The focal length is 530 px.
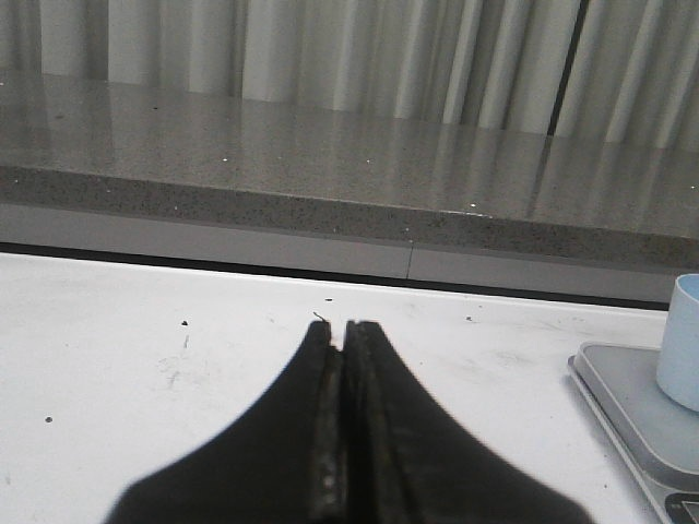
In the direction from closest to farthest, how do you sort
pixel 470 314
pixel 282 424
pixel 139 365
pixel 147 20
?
pixel 282 424, pixel 139 365, pixel 470 314, pixel 147 20

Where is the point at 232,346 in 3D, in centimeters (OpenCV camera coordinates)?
(-10.1, 9.3, 45.9)

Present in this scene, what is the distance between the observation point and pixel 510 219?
0.575m

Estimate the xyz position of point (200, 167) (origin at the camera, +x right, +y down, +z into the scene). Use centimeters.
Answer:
(-17.2, -8.0, 61.5)

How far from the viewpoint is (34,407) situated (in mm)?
364

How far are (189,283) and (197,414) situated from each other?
0.202 metres

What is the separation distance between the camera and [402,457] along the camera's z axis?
6.8 cm

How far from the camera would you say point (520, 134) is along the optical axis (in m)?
1.140

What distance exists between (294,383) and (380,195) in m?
0.510

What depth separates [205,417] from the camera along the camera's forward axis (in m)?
0.375

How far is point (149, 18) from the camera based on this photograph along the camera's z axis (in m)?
1.090

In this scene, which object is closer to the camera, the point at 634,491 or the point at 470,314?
the point at 634,491

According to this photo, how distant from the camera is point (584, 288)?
24.68 inches

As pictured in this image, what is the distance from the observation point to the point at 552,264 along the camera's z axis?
0.611 m

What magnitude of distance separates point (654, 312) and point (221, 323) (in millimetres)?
490

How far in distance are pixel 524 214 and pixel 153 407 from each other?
0.422 metres

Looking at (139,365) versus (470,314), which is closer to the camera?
(139,365)

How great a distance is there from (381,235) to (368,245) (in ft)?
0.070

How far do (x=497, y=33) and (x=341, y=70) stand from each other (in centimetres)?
33.7

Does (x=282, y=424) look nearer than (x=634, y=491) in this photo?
Yes

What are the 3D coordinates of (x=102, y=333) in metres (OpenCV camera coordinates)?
(-0.209, 0.081, 0.454)

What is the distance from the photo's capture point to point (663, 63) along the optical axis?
3.847 feet

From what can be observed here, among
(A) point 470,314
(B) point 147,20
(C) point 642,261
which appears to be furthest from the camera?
(B) point 147,20
